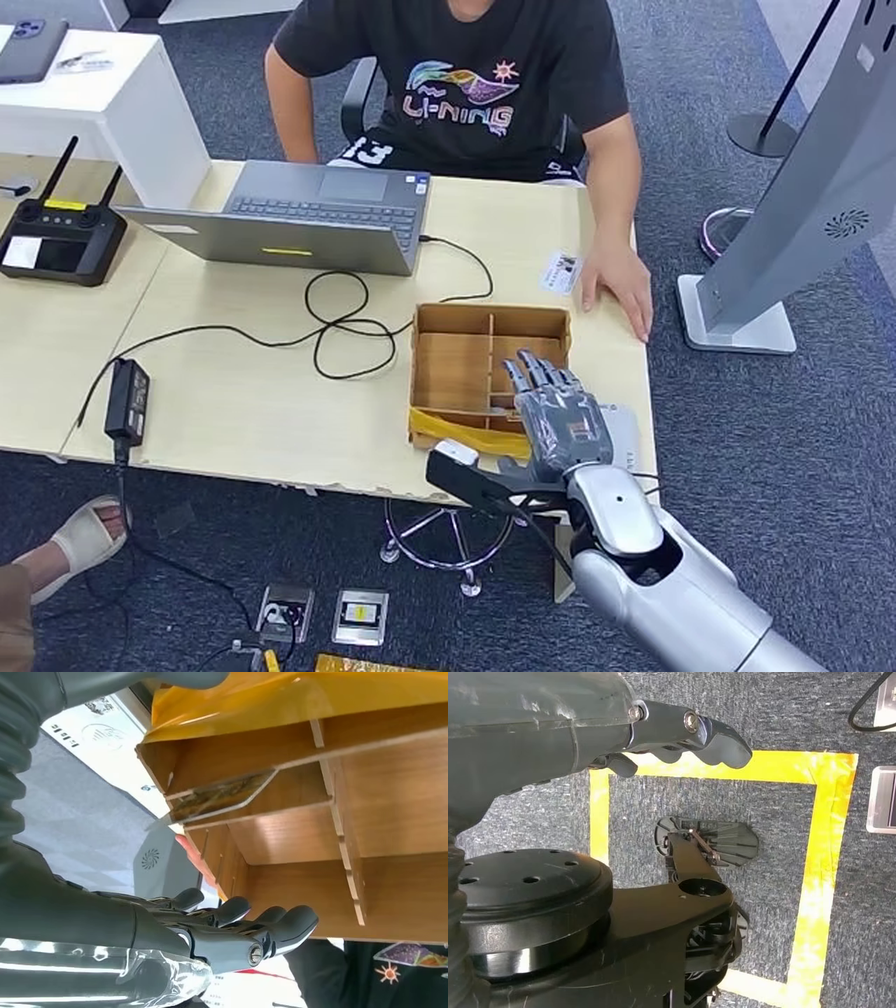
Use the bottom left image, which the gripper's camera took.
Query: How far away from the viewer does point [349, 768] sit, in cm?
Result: Approx. 18.3 cm
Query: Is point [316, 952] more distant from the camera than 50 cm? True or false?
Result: True
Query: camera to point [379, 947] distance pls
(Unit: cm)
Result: Approx. 67.8 cm
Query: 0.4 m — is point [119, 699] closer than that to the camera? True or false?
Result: True
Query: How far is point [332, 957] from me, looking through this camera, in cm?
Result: Approx. 69.7 cm
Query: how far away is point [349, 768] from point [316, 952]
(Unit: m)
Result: Approx. 0.611 m
